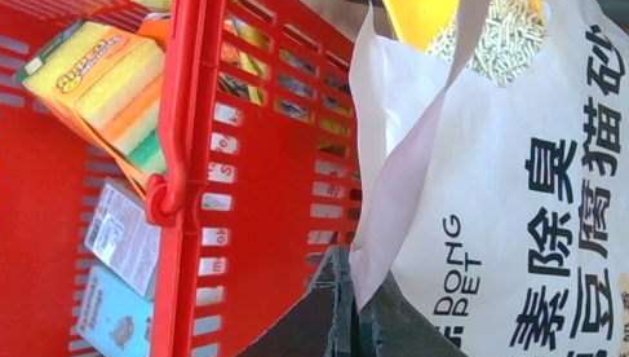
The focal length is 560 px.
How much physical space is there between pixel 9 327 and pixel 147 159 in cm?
22.6

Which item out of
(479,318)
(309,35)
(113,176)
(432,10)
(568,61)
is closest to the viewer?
(479,318)

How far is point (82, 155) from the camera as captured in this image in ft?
1.755

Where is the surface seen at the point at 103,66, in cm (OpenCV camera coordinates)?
(-14.4, -7.7, 39.9)

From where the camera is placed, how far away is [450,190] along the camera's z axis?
0.513 ft

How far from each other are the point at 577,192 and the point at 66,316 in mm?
485

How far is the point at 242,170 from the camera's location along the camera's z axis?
1.019 ft

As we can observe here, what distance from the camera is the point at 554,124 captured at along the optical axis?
0.182 metres

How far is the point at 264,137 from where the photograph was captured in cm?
32.4

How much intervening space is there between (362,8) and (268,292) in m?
0.274

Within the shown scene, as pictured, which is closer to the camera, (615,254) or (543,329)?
(543,329)

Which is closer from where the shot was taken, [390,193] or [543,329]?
[390,193]

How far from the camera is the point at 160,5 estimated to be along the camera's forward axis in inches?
14.62

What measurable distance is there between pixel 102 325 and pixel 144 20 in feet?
0.870

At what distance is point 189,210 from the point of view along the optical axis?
26.7 cm

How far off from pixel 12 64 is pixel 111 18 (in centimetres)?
10.7

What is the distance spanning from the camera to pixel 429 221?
0.499 feet

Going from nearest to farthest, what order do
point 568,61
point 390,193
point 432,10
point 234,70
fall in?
1. point 390,193
2. point 568,61
3. point 432,10
4. point 234,70

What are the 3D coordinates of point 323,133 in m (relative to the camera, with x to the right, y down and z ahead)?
(0.007, -0.030, 0.378)

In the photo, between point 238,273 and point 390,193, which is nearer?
point 390,193

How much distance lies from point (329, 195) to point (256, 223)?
82 millimetres

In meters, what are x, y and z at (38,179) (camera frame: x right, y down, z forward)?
(-0.240, 0.001, 0.508)

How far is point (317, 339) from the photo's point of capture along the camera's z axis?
8.8 cm
